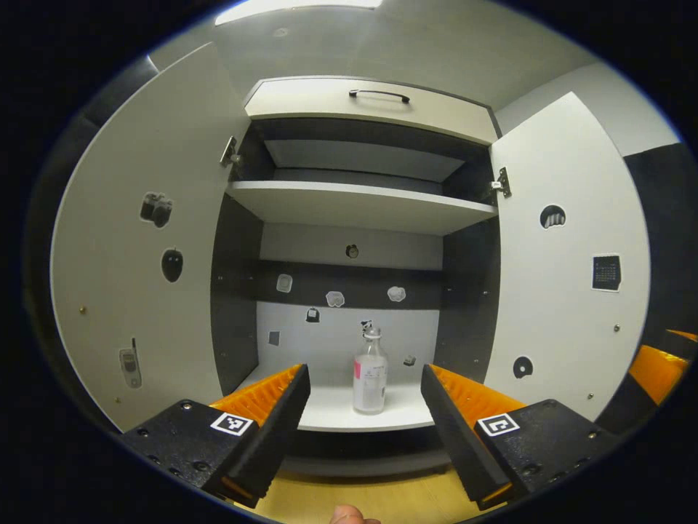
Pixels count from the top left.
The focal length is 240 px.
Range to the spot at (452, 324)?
49.6 centimeters or so.
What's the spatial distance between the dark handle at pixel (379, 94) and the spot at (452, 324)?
About 60.0 centimeters apart.
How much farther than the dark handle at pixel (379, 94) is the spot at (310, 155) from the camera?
The spot at (310, 155) is farther by 18.1 centimeters.
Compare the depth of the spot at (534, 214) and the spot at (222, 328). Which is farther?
The more distant is the spot at (222, 328).
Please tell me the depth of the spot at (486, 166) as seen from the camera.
That's 37.8 centimeters.
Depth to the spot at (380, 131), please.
It's roughly 38.5 centimeters from the lens.
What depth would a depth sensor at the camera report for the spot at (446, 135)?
Estimated at 36.0 centimeters.
